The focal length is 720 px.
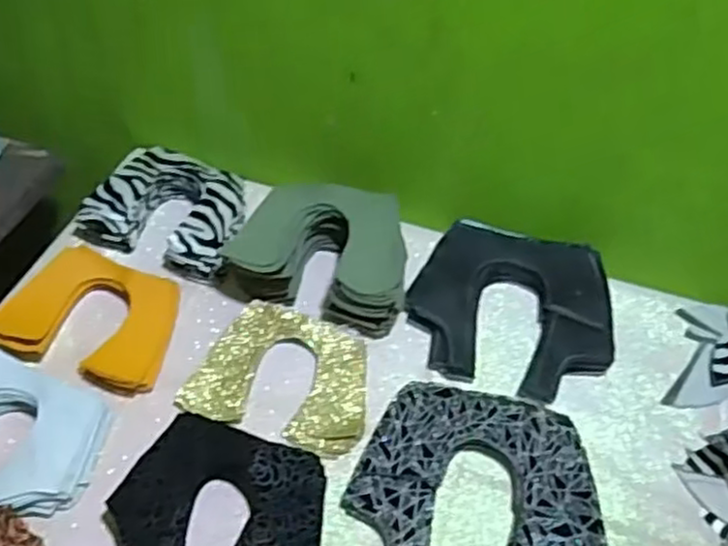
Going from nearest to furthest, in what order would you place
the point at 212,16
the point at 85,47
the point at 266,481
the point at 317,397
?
the point at 266,481, the point at 317,397, the point at 212,16, the point at 85,47

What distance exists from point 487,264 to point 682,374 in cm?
21.2

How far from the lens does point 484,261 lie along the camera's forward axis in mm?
760

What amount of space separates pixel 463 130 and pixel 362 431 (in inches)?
12.65

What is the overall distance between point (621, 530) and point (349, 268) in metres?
0.326

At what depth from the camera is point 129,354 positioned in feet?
2.217

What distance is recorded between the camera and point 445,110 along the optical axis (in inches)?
28.91

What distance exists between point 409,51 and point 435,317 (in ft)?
0.847

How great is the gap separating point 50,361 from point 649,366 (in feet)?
1.900

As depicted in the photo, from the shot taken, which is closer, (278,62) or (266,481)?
(266,481)

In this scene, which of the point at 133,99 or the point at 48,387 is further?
the point at 133,99

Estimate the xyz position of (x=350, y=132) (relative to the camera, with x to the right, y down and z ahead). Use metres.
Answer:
(-0.014, -0.151, 0.778)

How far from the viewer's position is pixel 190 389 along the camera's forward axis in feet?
2.141

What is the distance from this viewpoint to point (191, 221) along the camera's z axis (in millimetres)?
755

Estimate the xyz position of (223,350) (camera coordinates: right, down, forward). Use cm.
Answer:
(-13.5, 7.5, 68.5)

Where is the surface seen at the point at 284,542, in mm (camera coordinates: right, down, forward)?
(-60, 203, 542)

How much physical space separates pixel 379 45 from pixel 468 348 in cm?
30.3

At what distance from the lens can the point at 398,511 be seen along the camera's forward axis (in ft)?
1.908

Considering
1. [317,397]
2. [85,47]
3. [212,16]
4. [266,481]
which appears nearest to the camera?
[266,481]

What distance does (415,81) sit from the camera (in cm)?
71.7

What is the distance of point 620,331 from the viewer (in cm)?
76.5

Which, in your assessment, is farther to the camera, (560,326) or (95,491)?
(560,326)

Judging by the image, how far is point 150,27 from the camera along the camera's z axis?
2.522 ft
